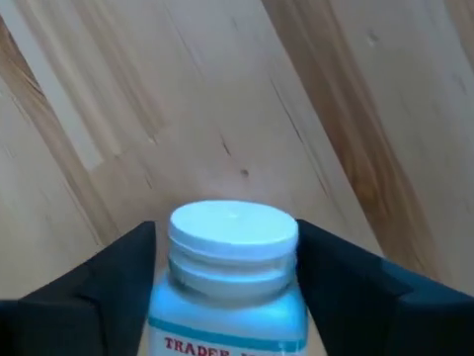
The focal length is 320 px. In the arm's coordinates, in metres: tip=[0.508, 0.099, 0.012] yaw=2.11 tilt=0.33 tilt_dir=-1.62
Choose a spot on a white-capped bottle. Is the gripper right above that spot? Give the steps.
White-capped bottle: pixel (233, 262)
Where the gripper would land: (228, 232)
Offset right in the picture ≈ 0.005 m
Offset up in the picture ≈ 0.001 m
Picture right, in the arm's axes = (cos(yaw), sin(yaw)) = (cos(2.11), sin(2.11)) = (-0.513, 0.858)
Picture up, in the arm's axes = (-sin(yaw), cos(yaw)) = (-0.858, -0.513)
Move = offset right × picture right + offset up × picture up = 0.005 × (-0.513, 0.858) + 0.001 × (-0.858, -0.513) = (-0.003, 0.004) m
Goal = tip + move = (0.508, 0.099) + (-0.003, 0.004) = (0.505, 0.103) m
Length of the move = √((-0.003)² + 0.004²) = 0.005 m
Lined up (within 0.02 m)? 0.005 < 0.02, so yes
